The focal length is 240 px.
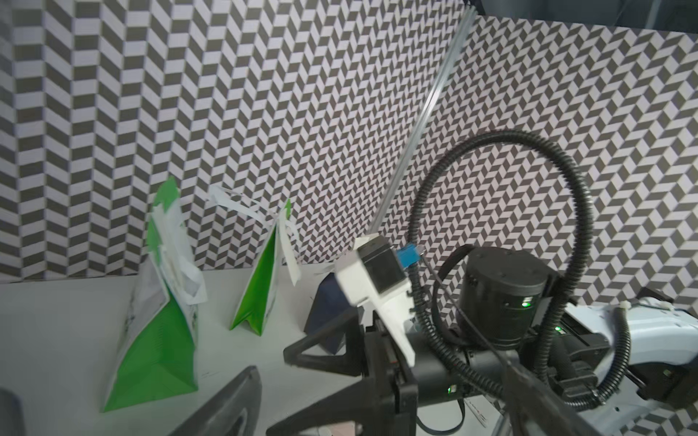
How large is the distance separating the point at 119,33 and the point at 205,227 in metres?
0.341

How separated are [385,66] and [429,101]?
23.4cm

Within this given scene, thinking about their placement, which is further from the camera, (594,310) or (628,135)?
(628,135)

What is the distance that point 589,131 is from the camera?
0.591m

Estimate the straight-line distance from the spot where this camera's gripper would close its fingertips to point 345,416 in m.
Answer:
0.090

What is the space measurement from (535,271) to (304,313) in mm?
589

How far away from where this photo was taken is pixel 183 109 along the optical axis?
1.451 ft

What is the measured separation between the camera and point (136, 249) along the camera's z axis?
1.648 feet

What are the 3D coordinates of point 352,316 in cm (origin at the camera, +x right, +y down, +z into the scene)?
(-1.8, 7.6, 23.9)

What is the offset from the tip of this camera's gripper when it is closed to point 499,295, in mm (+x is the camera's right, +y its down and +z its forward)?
(92, -9, 80)

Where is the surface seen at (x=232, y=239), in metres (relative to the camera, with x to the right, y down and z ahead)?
(-0.361, 0.015, 0.639)

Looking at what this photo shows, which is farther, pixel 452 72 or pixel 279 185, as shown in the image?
pixel 452 72

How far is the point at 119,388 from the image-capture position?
33.4cm

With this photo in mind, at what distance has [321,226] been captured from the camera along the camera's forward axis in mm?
835

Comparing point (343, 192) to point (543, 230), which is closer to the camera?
point (543, 230)

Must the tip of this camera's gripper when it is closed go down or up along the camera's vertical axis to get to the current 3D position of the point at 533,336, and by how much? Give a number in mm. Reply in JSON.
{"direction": "down", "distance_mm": 28}

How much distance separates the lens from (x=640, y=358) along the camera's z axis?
25.3 cm

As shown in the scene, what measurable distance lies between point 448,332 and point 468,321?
0.087ft

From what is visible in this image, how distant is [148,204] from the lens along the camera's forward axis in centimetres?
47.9

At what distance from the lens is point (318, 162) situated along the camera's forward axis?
2.280 feet

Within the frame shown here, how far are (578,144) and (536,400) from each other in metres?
0.752

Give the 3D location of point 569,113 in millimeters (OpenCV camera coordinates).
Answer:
(500, -287, 615)

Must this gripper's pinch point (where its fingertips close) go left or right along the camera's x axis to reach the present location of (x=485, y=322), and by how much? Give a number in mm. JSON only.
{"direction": "right", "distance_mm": 88}

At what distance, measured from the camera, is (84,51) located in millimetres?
346

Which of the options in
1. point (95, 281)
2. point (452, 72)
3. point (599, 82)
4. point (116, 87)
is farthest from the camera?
point (452, 72)

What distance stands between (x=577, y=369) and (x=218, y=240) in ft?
2.286

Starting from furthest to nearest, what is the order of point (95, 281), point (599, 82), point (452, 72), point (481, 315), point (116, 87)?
point (452, 72) → point (599, 82) → point (95, 281) → point (116, 87) → point (481, 315)
